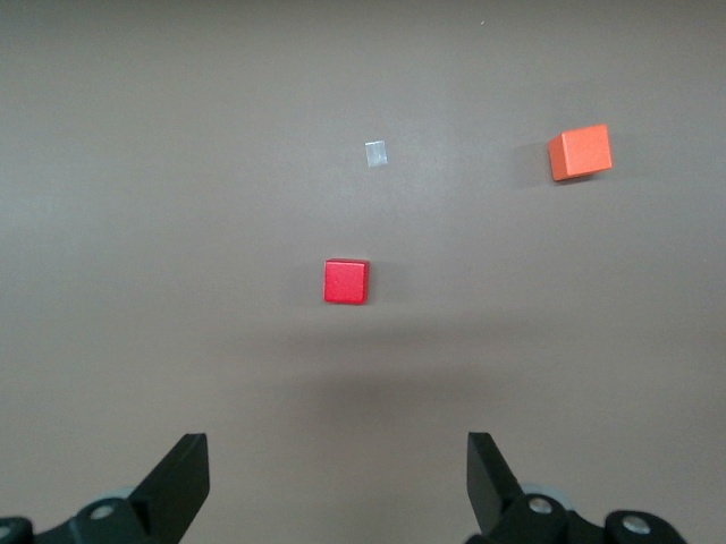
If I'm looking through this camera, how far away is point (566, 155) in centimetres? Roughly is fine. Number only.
49

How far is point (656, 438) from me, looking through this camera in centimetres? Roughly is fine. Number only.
55

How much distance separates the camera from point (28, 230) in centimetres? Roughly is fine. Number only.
59

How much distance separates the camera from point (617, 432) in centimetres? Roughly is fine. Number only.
56

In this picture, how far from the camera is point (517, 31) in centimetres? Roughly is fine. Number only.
52

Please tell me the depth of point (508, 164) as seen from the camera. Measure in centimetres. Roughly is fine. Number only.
54

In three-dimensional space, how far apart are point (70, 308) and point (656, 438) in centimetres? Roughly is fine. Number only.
79

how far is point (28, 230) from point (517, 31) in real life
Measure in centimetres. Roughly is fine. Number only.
68

